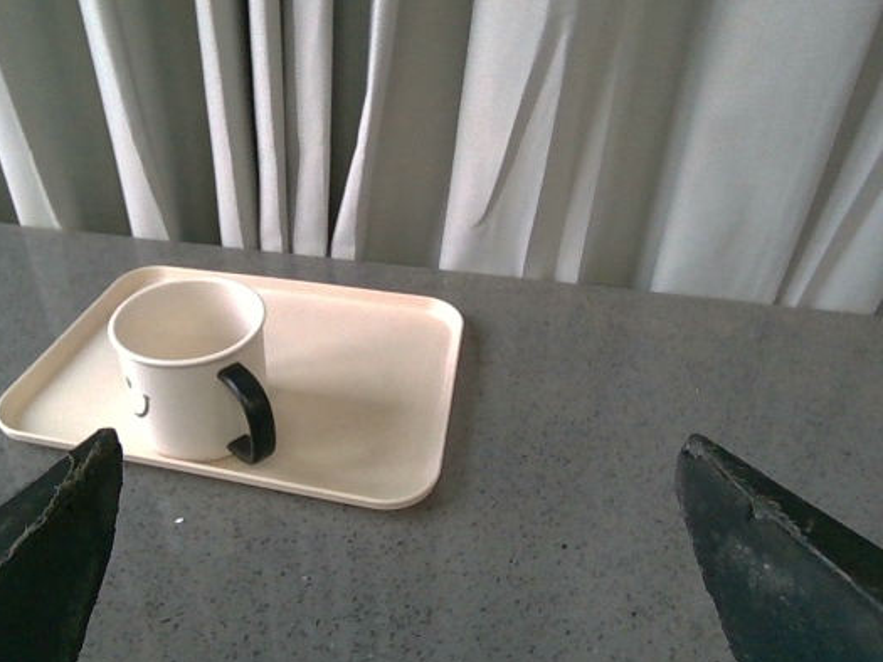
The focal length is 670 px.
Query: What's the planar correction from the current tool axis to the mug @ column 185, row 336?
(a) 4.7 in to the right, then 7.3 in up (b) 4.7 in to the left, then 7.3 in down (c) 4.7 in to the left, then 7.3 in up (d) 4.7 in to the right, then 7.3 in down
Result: b
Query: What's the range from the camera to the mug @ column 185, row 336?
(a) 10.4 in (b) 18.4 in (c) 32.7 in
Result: b
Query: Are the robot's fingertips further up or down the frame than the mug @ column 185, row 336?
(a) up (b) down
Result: b
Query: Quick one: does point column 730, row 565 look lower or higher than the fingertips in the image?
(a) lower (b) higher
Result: a
